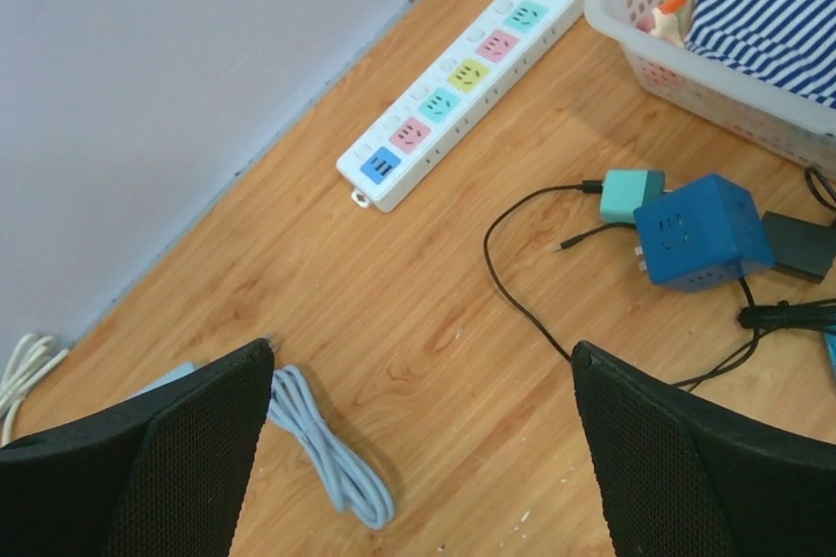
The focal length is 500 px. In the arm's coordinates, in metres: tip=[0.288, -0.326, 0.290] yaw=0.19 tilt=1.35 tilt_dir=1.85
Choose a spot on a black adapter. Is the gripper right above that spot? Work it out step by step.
Black adapter: at (805, 245)
Spot straight below the gripper: (556, 458)
Gap right in the image ≈ 0.183 m
Gap up in the image ≈ 0.127 m
Image right, in the arm's axes = (cos(yaw), sin(yaw)) = (cos(0.19), sin(0.19)) = (0.982, 0.189)
Image up, in the arm's axes = (-sin(yaw), cos(yaw)) = (-0.189, 0.982)
Move = gap right × image right + gap up × image up = 0.183 × (0.982, 0.189) + 0.127 × (-0.189, 0.982) = (0.156, 0.159) m
Target = tip + move = (0.288, -0.326) + (0.156, 0.159) = (0.444, -0.167) m
Length of the move = √(0.156² + 0.159²) = 0.223 m
Lined up (within 0.02 m)? 0.223 ≥ 0.02, so no
